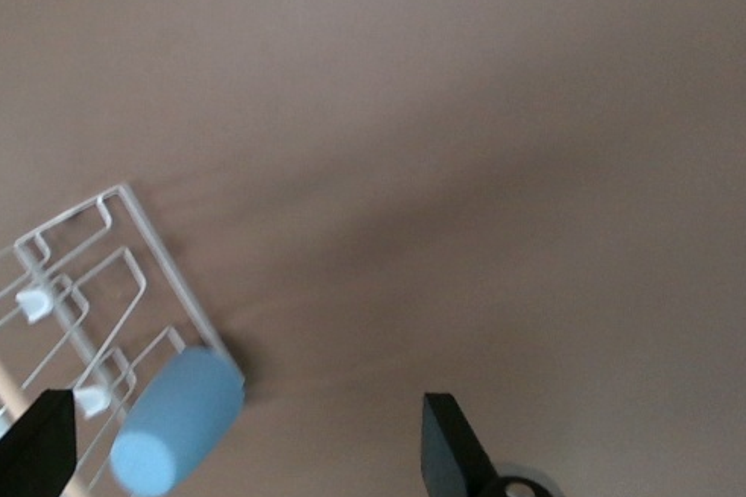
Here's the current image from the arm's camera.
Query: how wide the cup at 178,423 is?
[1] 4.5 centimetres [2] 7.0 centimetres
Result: [2] 7.0 centimetres
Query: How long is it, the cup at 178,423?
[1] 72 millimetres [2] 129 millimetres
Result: [2] 129 millimetres
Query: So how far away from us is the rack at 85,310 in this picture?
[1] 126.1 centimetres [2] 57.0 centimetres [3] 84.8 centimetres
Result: [2] 57.0 centimetres
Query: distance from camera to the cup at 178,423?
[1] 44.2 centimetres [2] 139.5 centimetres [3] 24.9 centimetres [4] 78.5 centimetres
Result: [1] 44.2 centimetres
